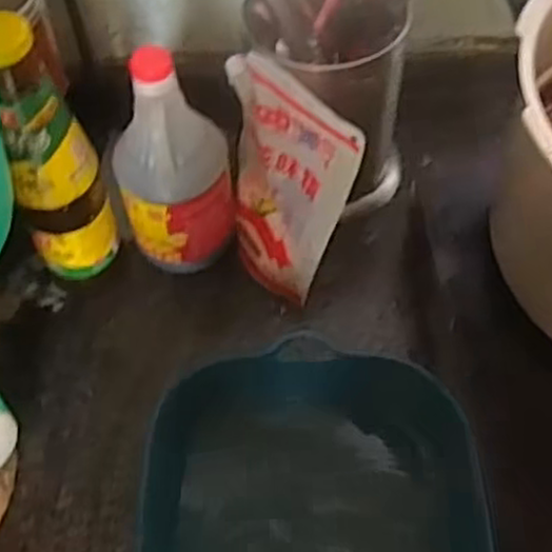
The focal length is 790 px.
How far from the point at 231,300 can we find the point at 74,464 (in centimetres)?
18.9

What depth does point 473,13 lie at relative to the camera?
2.482 ft

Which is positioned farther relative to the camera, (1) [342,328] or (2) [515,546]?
(1) [342,328]

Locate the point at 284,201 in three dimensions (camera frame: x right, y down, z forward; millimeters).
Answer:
(6, -59, 623)

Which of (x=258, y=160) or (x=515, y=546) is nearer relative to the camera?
(x=515, y=546)

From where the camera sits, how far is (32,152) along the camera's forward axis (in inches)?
20.97

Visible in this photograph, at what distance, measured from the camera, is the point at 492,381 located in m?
0.580

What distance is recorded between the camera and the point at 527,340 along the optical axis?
582 mm

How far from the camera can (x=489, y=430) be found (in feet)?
1.880

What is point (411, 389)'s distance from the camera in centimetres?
58.3

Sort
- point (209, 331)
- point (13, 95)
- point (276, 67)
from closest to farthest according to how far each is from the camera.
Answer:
1. point (13, 95)
2. point (276, 67)
3. point (209, 331)

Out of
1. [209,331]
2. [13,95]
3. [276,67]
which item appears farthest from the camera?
[209,331]

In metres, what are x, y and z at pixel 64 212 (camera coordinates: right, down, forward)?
(-0.160, -0.049, 0.590)

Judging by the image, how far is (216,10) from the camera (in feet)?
2.347

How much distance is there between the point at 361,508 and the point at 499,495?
93 mm

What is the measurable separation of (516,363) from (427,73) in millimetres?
333

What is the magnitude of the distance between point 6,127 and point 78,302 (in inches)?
8.34

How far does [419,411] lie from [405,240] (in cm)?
18.9

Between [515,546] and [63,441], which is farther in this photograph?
[63,441]

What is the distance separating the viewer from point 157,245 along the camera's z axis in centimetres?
64.3

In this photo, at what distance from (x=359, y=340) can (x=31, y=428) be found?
270mm

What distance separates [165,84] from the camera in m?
0.535

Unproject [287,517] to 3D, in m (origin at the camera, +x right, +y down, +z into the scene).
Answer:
(0.006, 0.159, 0.541)
